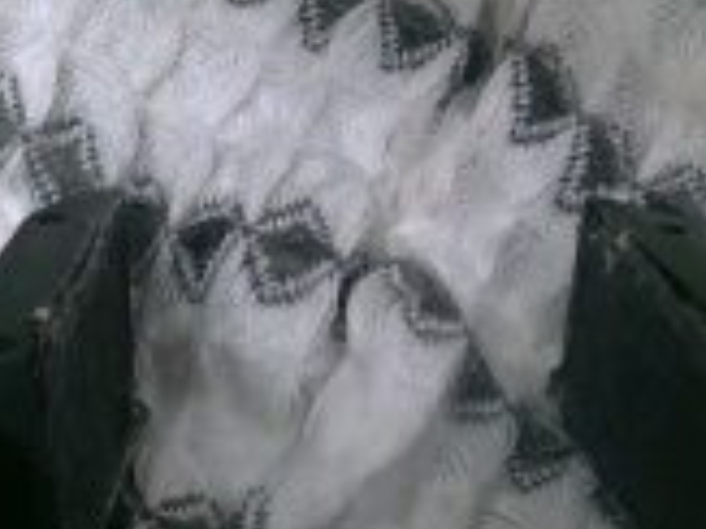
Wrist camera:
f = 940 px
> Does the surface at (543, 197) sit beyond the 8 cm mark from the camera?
yes
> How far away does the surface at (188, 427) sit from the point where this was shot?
approximately 9.1 cm
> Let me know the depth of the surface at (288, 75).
approximately 11.1 cm
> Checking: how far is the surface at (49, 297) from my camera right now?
approximately 7.7 cm
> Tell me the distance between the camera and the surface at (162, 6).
approximately 11.3 cm
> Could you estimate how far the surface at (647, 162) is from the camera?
approximately 11.0 cm
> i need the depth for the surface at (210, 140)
approximately 10.6 cm
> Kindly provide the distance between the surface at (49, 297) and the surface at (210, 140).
approximately 3.5 cm
